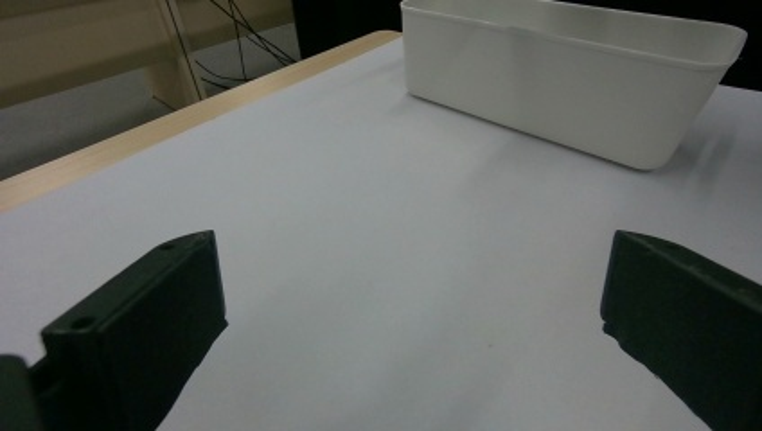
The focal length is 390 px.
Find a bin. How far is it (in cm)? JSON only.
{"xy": [559, 81], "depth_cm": 32.2}
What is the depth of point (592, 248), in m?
0.27
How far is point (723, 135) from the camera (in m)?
0.38
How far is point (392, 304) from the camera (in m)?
0.23
